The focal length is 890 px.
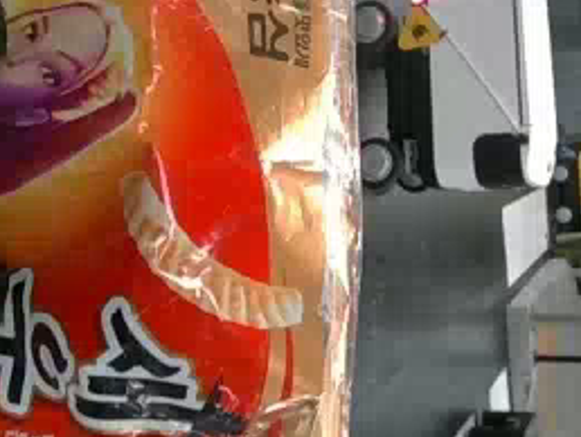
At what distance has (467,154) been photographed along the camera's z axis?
3122 mm

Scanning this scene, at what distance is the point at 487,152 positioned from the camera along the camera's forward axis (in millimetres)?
3090

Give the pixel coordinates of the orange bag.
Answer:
[235, 140]

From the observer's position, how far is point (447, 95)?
315.0cm

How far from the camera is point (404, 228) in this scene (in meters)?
3.950

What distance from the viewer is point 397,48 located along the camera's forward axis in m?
3.231

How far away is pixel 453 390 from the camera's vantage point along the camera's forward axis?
4482mm

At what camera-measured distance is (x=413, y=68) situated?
3.205 meters

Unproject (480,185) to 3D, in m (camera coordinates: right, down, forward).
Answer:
(0.672, -0.118, 3.123)

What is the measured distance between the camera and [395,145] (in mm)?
3234
